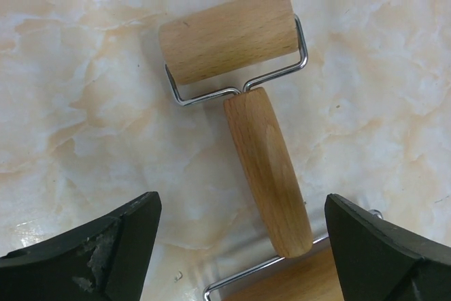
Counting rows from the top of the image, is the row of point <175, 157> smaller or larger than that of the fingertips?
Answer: smaller
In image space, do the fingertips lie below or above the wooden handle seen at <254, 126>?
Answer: below
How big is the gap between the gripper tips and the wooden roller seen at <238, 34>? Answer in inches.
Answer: 3.2 in
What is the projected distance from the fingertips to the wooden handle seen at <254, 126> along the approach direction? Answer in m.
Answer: 0.028 m
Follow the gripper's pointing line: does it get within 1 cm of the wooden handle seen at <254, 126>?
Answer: nope
